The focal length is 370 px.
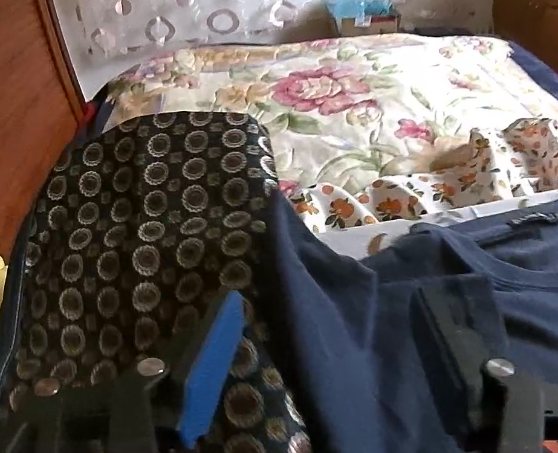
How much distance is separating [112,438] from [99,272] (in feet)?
0.44

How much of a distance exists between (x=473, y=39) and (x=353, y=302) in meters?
1.37

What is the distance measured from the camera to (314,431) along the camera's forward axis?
12.3 centimetres

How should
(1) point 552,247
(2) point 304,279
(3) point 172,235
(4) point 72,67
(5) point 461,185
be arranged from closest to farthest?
(2) point 304,279
(3) point 172,235
(1) point 552,247
(5) point 461,185
(4) point 72,67

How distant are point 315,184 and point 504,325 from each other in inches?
18.86

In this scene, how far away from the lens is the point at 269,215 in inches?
6.27

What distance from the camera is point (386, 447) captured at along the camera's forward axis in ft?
0.53

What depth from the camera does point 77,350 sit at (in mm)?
153

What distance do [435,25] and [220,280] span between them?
81.69 inches

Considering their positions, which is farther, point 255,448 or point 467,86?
point 467,86

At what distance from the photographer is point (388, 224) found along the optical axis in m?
0.27

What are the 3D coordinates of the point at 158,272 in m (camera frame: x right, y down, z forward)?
(-0.058, 0.022, 0.172)

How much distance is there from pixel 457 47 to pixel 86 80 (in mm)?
1814

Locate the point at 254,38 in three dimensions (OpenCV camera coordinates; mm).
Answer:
(-142, -935, 1707)

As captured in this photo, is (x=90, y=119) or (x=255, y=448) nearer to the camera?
(x=255, y=448)

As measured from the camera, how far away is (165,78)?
1.01 m

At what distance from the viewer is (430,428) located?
16.4 cm

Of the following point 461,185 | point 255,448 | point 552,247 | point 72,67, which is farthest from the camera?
point 72,67

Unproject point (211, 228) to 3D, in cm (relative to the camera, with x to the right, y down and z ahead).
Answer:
(-3.4, 0.1, 18.7)

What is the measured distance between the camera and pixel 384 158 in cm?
72.2

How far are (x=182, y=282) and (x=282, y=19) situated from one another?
1.82m

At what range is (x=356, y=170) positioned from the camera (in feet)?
2.31
